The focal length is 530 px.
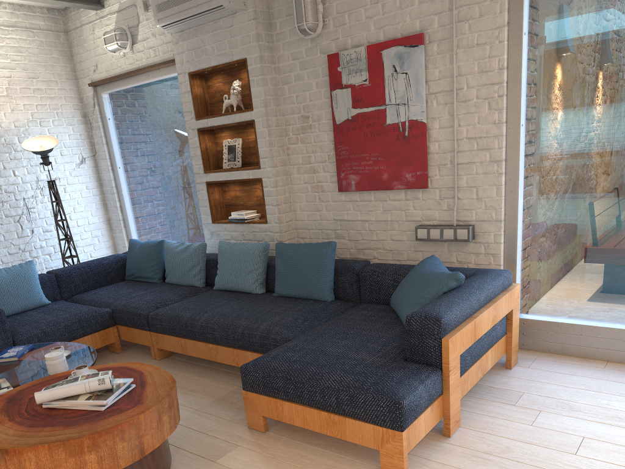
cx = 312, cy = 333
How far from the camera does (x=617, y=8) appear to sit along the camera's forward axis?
2.82 m

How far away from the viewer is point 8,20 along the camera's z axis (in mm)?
5078

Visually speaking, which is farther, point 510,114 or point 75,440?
point 510,114

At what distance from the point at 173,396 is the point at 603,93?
2855 millimetres

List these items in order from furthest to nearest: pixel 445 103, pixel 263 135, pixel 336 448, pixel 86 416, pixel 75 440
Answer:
1. pixel 263 135
2. pixel 445 103
3. pixel 336 448
4. pixel 86 416
5. pixel 75 440

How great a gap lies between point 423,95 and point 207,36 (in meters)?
1.89

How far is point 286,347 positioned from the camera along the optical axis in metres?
2.99

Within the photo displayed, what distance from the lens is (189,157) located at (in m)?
5.15

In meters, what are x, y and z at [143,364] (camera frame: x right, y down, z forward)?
(-0.91, 0.17, 2.88)

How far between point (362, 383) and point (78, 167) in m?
4.77

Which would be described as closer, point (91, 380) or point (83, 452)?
point (83, 452)

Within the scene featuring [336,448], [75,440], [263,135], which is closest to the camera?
[75,440]

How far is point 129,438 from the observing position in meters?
2.28

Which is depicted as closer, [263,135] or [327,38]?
[327,38]

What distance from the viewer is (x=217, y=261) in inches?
181

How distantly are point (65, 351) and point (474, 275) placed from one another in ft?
8.40

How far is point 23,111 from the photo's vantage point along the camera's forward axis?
5281mm

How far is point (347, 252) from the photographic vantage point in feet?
14.0

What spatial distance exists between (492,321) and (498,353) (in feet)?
1.17

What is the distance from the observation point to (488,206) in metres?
3.47

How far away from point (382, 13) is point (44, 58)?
3752mm

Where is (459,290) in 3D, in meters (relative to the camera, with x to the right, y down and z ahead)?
(0.80, -0.23, 2.90)

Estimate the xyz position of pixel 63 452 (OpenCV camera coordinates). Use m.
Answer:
(-1.01, 0.48, 2.16)
